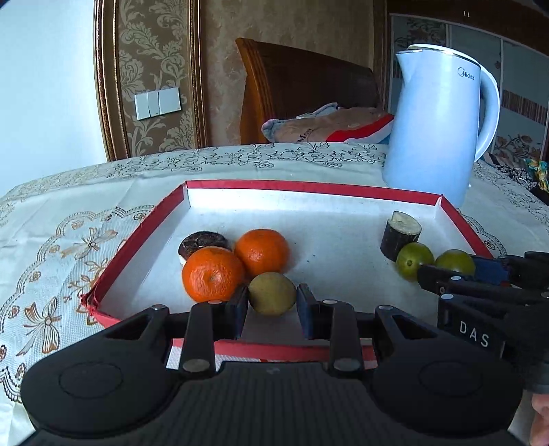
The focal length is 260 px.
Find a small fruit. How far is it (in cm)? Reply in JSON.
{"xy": [271, 290], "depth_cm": 14.2}
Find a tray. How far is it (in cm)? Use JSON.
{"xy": [332, 226], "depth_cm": 26.5}
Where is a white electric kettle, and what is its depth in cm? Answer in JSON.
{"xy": [437, 141], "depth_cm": 28.5}
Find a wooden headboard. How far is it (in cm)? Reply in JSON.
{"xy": [288, 82], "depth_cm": 114.6}
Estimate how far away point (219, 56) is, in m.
0.911
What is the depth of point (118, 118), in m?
0.661
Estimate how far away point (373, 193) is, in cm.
27.6
